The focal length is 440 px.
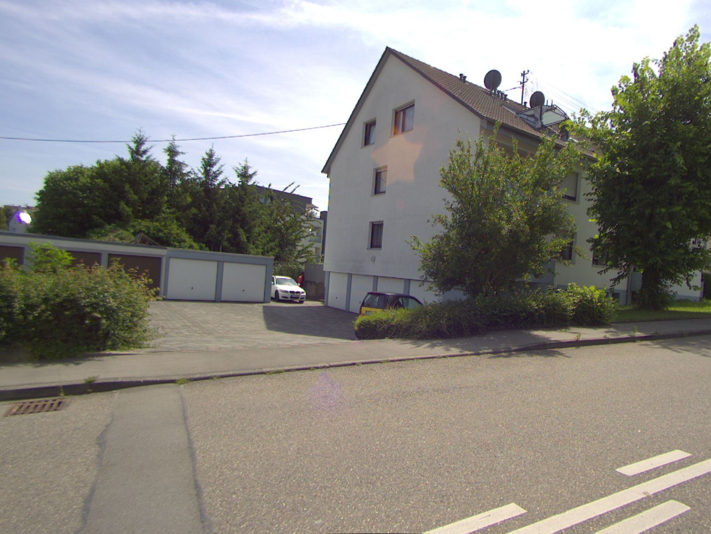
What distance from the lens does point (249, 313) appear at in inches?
714

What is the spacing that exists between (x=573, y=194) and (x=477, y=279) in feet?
38.5

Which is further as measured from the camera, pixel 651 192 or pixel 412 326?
pixel 651 192

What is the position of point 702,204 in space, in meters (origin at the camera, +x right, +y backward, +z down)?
(11.51, -13.93, -2.00)

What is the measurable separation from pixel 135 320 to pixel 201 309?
9.73 metres

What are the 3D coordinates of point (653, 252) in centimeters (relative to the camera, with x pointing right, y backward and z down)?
(1004, -1425, -47)

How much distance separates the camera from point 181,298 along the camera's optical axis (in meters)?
21.0

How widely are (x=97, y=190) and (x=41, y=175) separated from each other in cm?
323

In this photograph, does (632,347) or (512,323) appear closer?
(632,347)

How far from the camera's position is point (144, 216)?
26654 millimetres

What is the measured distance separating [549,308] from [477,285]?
1.90m

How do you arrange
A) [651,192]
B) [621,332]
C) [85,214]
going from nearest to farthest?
1. [621,332]
2. [651,192]
3. [85,214]

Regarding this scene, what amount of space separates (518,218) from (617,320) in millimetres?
4091

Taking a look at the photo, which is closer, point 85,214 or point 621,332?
point 621,332

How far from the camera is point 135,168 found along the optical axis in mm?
26426

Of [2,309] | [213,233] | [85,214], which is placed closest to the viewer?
[2,309]

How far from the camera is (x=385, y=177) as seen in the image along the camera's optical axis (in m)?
21.4

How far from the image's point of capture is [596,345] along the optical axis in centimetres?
852

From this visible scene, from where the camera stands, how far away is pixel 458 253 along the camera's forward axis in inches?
416

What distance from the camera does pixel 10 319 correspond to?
6.22 metres

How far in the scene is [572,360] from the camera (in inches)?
274

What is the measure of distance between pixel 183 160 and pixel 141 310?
991 inches

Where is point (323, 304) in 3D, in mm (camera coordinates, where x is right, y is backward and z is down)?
(-1743, -24516, 2011)
